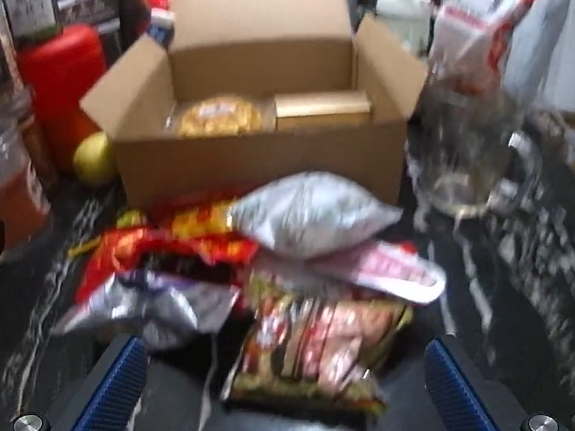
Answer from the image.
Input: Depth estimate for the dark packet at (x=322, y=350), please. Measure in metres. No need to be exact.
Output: around 0.21 m
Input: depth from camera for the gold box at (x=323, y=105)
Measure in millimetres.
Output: around 424 mm
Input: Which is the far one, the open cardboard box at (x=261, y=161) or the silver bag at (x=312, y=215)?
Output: the open cardboard box
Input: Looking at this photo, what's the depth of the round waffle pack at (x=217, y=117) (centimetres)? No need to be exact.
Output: around 44 cm
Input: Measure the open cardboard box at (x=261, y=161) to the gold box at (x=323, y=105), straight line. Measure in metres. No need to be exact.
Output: around 0.15 m
